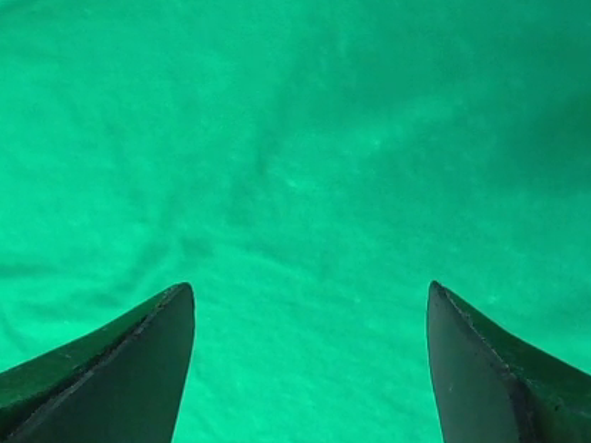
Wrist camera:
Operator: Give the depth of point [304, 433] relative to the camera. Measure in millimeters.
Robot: Close to 264 mm.
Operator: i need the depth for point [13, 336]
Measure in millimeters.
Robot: It's roughly 310 mm from the lens.
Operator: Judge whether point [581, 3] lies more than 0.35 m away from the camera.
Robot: No
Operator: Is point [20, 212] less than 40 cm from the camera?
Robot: Yes
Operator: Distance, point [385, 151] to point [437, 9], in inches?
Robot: ~1.8 in
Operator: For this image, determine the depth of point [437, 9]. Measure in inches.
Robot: About 6.1 in from the camera.
